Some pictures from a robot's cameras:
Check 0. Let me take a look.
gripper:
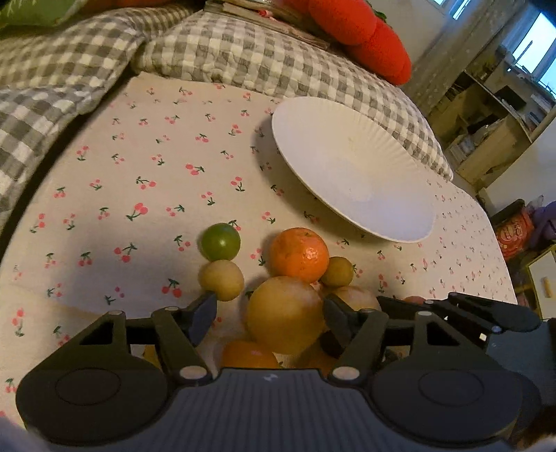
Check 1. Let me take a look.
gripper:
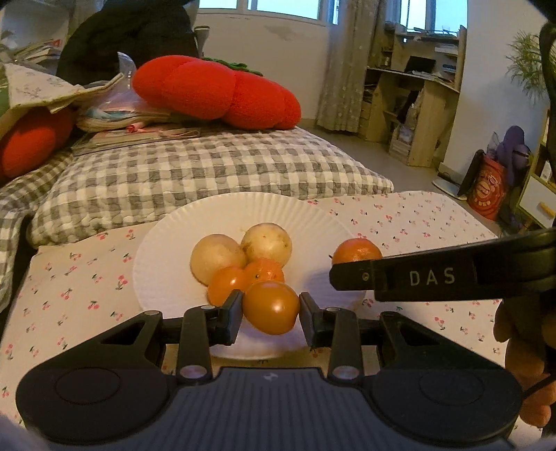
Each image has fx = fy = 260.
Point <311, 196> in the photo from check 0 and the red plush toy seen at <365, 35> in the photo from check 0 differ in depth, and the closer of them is point <311, 196> in the photo from check 0.
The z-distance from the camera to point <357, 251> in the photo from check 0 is 0.242 m.
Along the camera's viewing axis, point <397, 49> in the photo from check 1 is 1.710 m out.
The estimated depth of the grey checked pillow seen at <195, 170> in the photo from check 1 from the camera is 0.336 m.
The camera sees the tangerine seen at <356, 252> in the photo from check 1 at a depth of 0.171 m.
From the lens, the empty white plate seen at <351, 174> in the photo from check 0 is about 0.292 m away.
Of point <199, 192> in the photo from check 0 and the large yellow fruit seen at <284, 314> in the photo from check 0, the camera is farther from point <199, 192> in the photo from check 0.
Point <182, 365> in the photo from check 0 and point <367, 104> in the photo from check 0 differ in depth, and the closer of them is point <182, 365> in the photo from check 0.
